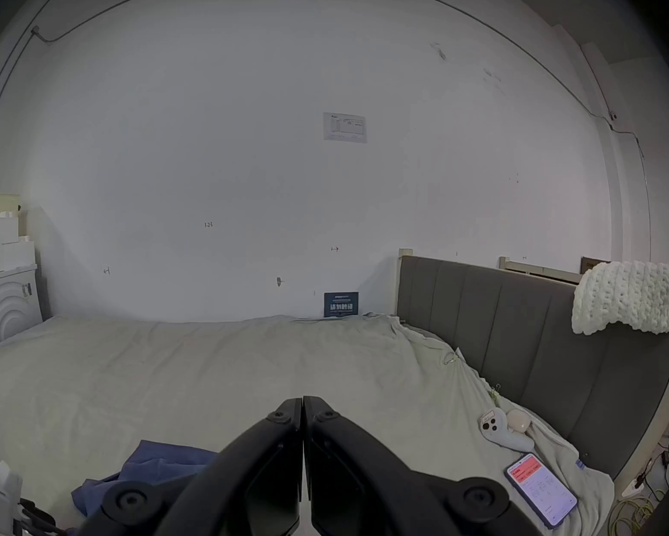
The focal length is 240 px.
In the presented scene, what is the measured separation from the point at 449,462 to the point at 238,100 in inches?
61.68

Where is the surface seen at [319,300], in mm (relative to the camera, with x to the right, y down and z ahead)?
(-74, 164, 1221)

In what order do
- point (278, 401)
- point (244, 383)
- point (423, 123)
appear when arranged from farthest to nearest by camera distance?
1. point (423, 123)
2. point (244, 383)
3. point (278, 401)

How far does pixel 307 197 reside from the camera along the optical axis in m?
1.157

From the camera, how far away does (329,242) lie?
1203 millimetres

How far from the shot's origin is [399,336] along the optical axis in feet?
2.814

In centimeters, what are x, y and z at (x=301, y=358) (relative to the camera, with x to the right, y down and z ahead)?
(-9.9, 27.9, 71.5)

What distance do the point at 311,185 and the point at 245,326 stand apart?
73.1 cm

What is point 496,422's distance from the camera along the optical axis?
35.0 cm

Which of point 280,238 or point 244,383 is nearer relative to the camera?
point 244,383

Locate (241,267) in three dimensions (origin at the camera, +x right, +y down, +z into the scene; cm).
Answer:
(-44.4, -0.9, 112.1)

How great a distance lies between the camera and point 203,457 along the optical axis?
28.7cm

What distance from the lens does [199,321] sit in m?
1.093

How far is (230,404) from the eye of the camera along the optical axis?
462 mm

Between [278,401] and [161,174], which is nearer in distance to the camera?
[278,401]

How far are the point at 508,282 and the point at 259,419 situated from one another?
26.44 inches

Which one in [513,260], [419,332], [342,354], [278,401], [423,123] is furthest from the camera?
[513,260]

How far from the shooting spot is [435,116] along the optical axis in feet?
4.134

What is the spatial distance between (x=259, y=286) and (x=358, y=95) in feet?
3.822

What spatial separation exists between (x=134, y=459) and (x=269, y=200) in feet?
3.618

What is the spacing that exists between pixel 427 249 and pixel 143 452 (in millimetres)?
1442

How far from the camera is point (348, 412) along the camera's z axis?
466 mm

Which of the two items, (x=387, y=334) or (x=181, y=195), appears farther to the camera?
(x=181, y=195)
